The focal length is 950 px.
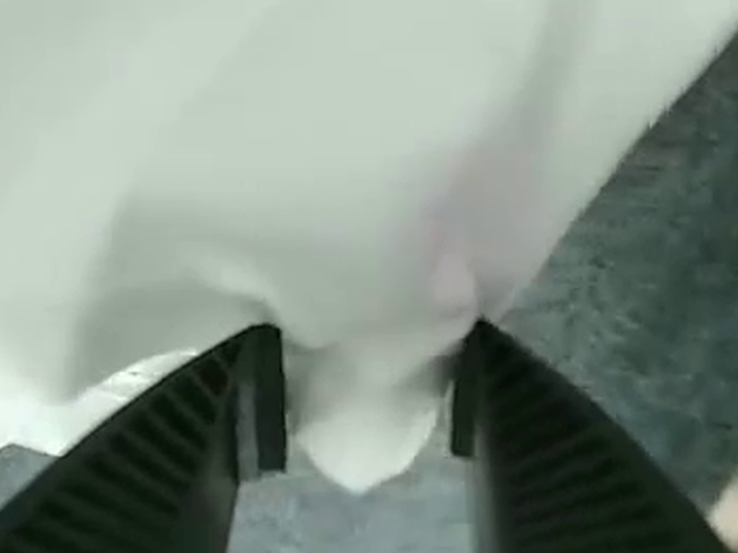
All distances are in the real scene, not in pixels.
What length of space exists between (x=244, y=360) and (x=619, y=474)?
49mm

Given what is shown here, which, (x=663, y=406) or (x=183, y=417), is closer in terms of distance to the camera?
(x=183, y=417)

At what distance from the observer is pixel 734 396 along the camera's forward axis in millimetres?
185

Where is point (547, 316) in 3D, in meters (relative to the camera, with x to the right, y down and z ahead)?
(0.033, 0.007, 0.177)

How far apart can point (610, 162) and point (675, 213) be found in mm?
18

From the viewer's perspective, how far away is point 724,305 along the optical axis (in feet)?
0.578

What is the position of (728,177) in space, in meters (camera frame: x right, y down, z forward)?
(0.062, -0.017, 0.165)

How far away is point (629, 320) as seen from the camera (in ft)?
0.582

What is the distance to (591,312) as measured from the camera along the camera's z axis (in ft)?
0.579

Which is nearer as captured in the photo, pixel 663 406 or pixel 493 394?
pixel 493 394

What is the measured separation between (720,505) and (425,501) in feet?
0.192

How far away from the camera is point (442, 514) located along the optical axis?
19.6cm

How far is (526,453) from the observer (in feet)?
0.345

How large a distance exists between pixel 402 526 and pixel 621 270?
0.227ft

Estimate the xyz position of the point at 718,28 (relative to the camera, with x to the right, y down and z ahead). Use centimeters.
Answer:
(5.4, -3.8, 14.5)

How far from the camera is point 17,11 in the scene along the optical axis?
0.139 meters

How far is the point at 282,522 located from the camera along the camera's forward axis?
0.197 m

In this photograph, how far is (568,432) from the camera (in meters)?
0.108

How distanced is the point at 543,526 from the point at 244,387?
0.043 meters
